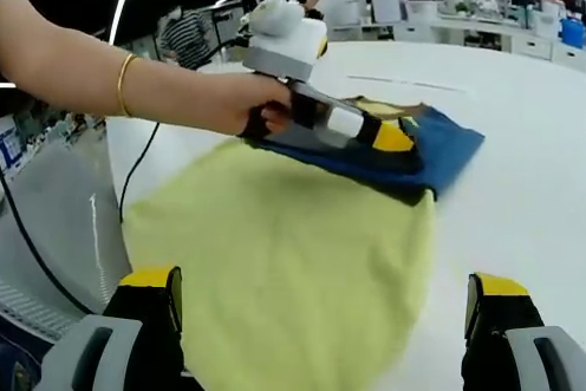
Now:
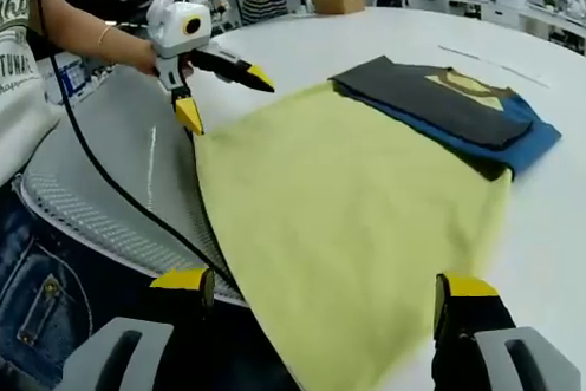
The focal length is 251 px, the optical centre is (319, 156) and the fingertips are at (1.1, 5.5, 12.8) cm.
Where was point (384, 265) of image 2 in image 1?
[312, 318]
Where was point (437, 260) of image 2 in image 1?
[366, 302]
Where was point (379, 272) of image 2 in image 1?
[309, 326]
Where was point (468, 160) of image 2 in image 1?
[385, 189]
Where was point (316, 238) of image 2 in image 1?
[242, 302]
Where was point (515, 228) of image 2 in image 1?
[448, 248]
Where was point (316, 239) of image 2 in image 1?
[242, 303]
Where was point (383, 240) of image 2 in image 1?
[307, 292]
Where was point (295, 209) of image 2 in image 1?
[219, 275]
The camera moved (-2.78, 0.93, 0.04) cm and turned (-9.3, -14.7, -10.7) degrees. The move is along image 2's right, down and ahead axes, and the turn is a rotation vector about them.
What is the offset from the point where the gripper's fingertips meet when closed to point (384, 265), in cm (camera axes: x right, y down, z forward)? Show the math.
Match in image 1: (312, 318)
Lens distortion: too large to triangulate
Depth by eye ≈ 15.5 cm
Right of the camera ≈ 4.4 cm
Down from the camera ≈ 7.4 cm
From the fingertips = (right, down, depth) - fingertips = (4.4, 7.4, 15.5) - (1.1, 5.5, 12.8) = (3.3, 1.9, 2.7) cm
Between the fingers? no
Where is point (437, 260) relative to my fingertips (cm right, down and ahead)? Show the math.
Match in image 1: (366, 302)
Lens distortion: too large to triangulate
Depth by eye ≈ 14.7 cm
Right of the camera ≈ 8.0 cm
Down from the camera ≈ 7.1 cm
From the fingertips = (right, down, depth) - fingertips = (8.0, 7.1, 14.7) - (1.1, 5.5, 12.8) = (6.9, 1.6, 1.9) cm
Between the fingers? no
